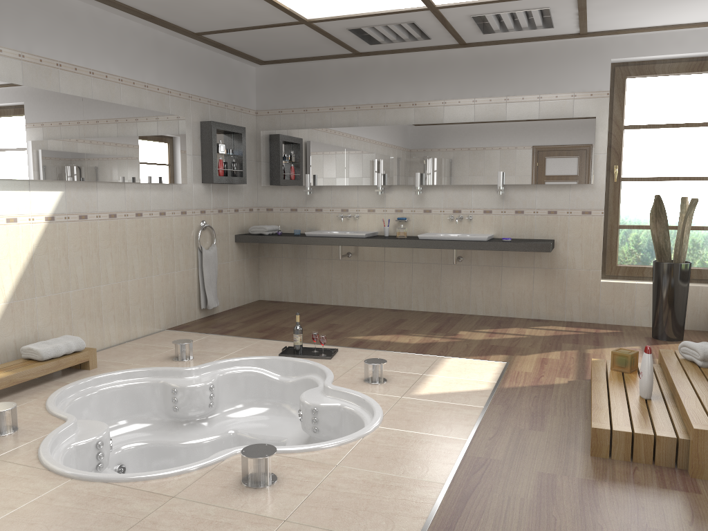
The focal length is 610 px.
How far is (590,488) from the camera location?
2.52 m

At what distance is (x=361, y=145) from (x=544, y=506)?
15.0 ft

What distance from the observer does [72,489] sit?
252cm

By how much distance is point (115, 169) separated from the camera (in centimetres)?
473

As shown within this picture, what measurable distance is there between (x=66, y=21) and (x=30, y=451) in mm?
3029

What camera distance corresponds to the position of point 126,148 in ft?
15.8

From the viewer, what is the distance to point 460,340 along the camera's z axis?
5.09 metres

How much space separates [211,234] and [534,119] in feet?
10.8

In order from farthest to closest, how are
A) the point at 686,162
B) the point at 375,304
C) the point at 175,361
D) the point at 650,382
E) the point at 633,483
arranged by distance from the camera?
the point at 375,304 → the point at 686,162 → the point at 175,361 → the point at 650,382 → the point at 633,483

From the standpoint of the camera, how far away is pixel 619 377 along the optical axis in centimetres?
358

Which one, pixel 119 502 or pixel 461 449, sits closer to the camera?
pixel 119 502

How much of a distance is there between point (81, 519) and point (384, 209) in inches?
181

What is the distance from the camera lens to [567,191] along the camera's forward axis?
18.8 ft

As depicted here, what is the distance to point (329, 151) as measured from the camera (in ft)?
21.2

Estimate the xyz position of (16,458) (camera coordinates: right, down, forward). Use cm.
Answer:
(-155, 89, 281)

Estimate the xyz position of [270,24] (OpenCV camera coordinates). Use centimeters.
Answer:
(-69, -199, 506)

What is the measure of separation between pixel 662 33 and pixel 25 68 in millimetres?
5059

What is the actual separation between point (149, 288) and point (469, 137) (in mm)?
3282

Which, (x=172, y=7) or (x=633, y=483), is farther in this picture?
(x=172, y=7)

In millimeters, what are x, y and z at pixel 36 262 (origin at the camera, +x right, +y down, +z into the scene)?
(-2167, -21, 4192)

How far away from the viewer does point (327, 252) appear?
6691mm

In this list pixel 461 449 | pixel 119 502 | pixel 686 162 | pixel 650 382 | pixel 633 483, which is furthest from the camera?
pixel 686 162

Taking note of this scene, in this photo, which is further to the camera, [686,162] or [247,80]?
[247,80]
